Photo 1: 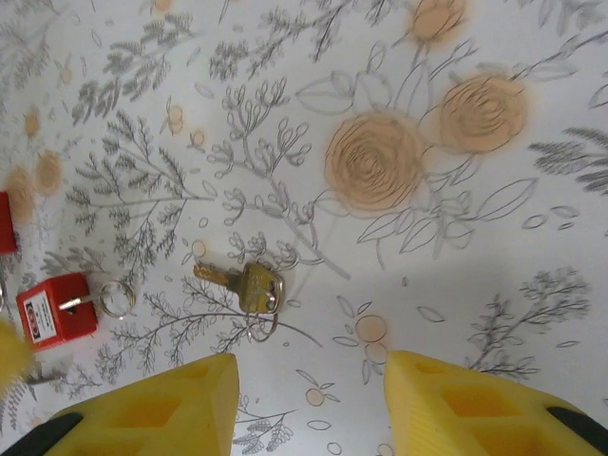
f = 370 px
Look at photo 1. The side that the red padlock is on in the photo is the left.
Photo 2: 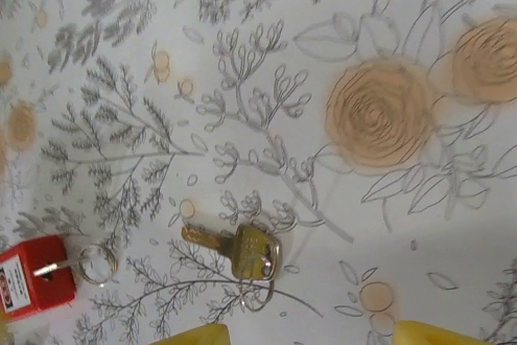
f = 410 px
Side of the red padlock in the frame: left.
